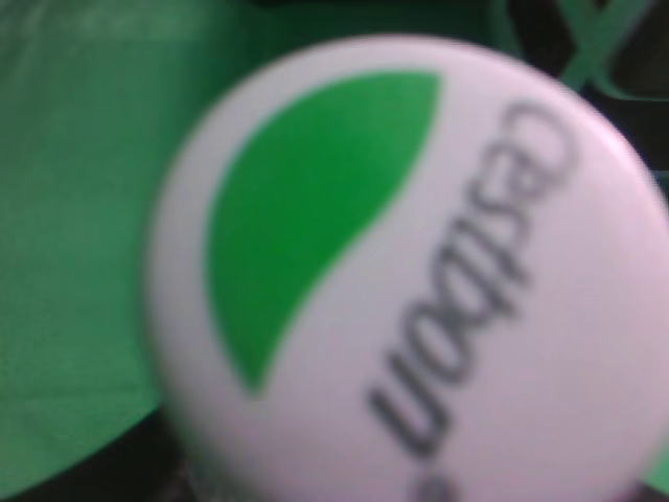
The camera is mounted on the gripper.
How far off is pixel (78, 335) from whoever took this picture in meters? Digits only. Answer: 0.342
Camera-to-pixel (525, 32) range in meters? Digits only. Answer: 0.489
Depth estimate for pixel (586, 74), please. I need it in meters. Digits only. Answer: 0.384
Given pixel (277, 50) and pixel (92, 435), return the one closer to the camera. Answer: pixel (92, 435)
